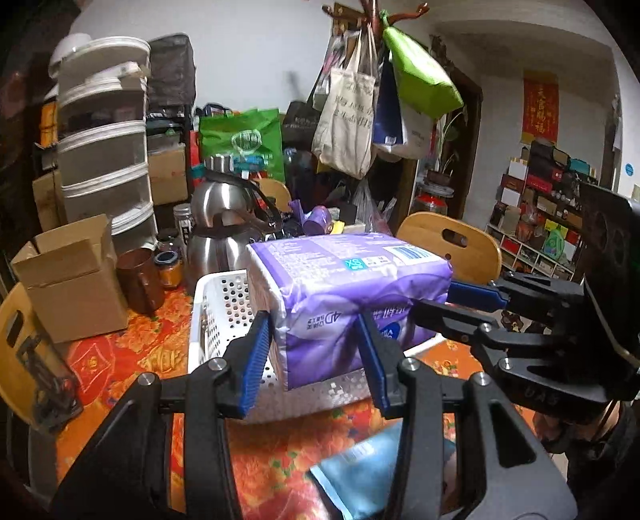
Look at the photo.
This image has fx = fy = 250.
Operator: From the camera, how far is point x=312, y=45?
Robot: Approx. 1164 mm.
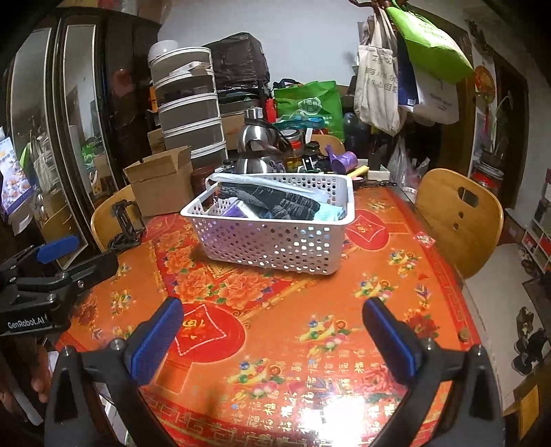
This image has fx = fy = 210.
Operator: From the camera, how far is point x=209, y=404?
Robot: Approx. 201 mm.
